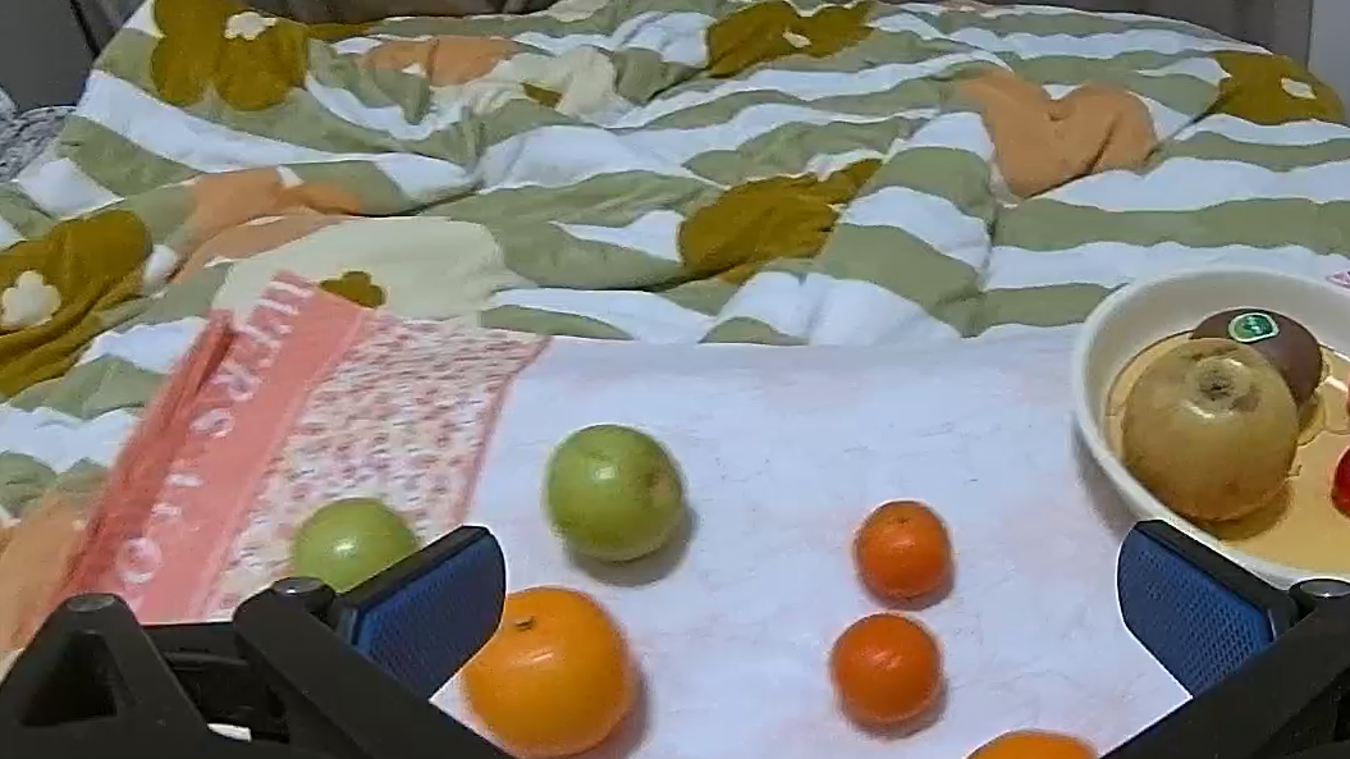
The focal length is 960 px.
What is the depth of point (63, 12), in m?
1.234
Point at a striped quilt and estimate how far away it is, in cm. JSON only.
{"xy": [658, 160], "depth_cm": 94.5}
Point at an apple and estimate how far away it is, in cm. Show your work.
Location: (616, 489)
Endpoints: (544, 493), (683, 493)
Size in the image = 683 - 544 = 139 px
Actual size ≈ 5.3 cm
Depth = focal length · actual size / size in the image = 960 · 5.3 / 139 = 36.6 cm
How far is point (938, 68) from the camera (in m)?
1.105
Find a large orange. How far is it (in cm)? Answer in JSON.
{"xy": [552, 680], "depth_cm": 27.3}
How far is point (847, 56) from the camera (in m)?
1.170
